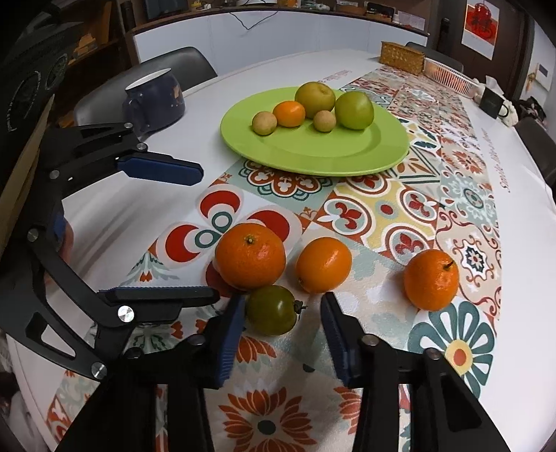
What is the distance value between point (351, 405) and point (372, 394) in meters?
0.07

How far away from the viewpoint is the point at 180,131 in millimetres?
273

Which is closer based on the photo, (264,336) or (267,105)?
(264,336)

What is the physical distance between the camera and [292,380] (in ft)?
0.34

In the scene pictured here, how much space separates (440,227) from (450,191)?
6.4 centimetres

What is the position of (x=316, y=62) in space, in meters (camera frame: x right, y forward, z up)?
(0.108, 0.514, 0.483)

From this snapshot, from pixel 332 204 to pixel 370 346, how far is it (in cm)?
12.5

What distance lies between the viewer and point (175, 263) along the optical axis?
0.15 meters

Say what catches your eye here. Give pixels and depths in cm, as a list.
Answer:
- dark blue mug (155, 100): 24.3 cm
- green plate (351, 156): 20.4 cm
- dark green fruit (271, 310): 10.9 cm

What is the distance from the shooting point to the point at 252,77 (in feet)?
1.36

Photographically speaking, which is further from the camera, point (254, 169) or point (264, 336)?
point (254, 169)

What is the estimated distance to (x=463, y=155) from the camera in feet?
0.76

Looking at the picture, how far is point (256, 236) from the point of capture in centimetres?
12.2

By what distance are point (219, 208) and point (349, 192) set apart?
0.11 m

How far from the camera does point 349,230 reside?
0.529 ft

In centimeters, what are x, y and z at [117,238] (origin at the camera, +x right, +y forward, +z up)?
(-15.0, 16.8, -1.0)

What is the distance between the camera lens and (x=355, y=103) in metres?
0.21

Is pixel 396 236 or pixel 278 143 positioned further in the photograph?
pixel 278 143
